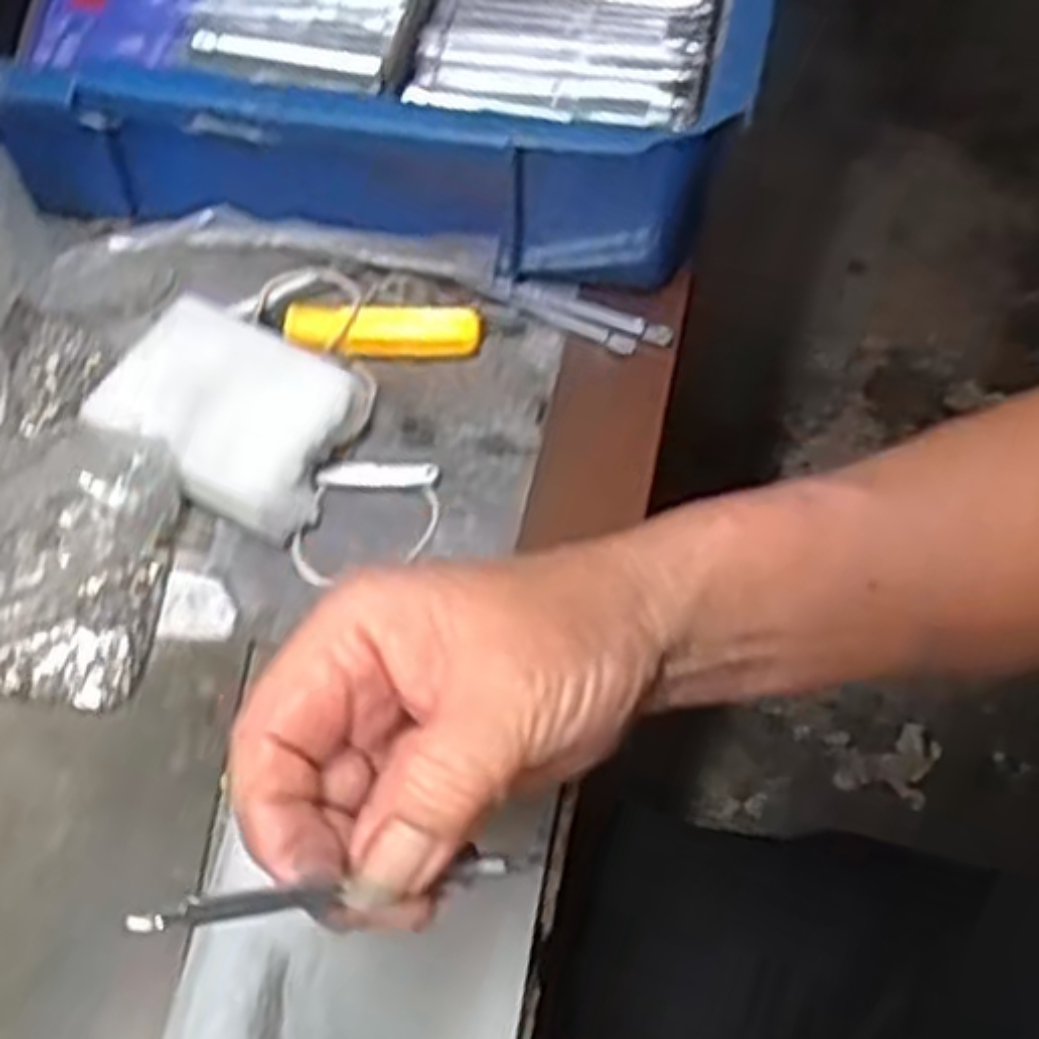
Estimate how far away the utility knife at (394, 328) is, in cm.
46.9
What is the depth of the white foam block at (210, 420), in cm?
44.4
